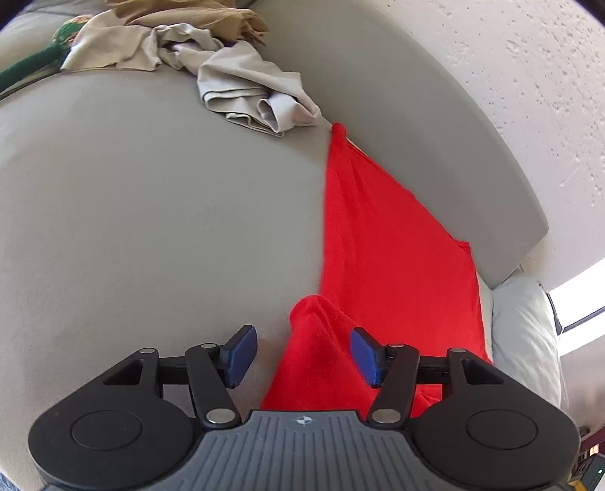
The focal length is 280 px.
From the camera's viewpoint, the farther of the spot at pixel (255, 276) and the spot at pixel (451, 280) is the spot at pixel (451, 280).
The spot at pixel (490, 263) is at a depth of 56.1 cm.
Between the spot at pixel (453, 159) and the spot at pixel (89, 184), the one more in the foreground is the spot at pixel (89, 184).
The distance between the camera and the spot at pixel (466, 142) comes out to 47.7 cm.
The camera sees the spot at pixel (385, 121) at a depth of 48.4 cm.
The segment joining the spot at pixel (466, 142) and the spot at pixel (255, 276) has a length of 51.7 cm.
